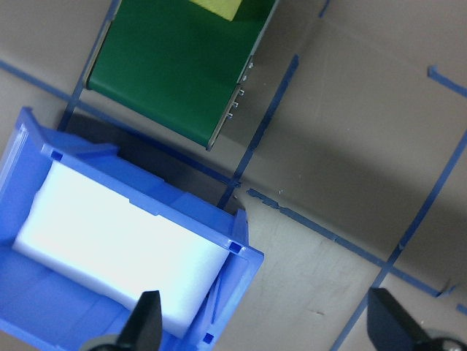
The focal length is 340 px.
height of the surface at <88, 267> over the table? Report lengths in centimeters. 3.3 centimetres
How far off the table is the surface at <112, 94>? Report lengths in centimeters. 7.0 centimetres
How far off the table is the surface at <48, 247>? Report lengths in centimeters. 3.2 centimetres
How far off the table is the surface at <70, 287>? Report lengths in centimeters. 4.7 centimetres
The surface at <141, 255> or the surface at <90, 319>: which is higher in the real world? the surface at <90, 319>
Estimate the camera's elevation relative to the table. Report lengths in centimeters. 44.9 centimetres
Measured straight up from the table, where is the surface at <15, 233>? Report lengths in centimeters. 3.0 centimetres
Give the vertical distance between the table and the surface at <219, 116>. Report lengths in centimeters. 7.4 centimetres
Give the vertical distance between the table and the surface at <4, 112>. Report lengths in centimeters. 0.0 centimetres
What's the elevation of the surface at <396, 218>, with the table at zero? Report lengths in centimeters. 0.0 centimetres
